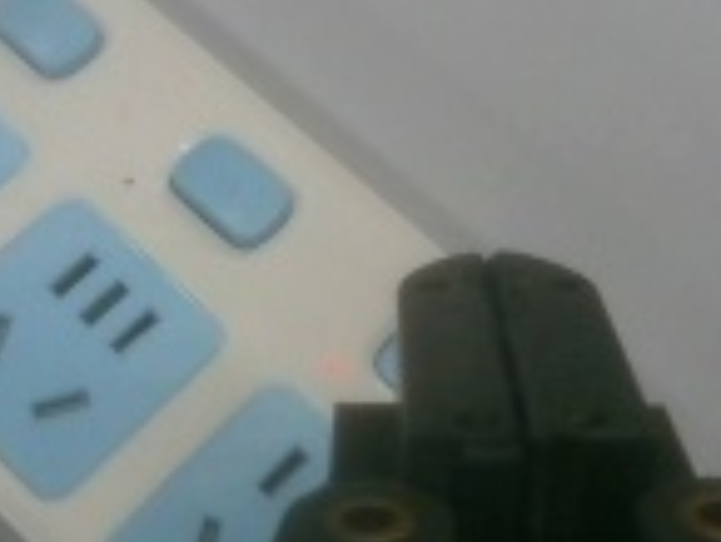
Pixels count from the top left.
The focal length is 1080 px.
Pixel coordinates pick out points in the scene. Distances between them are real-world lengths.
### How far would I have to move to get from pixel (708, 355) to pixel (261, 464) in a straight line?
0.087 m

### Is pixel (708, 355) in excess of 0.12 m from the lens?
yes

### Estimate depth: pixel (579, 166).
0.204 m

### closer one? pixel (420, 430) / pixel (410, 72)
pixel (420, 430)

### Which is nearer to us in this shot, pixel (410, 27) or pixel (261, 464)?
pixel (261, 464)

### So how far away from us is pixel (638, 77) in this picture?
0.212 m

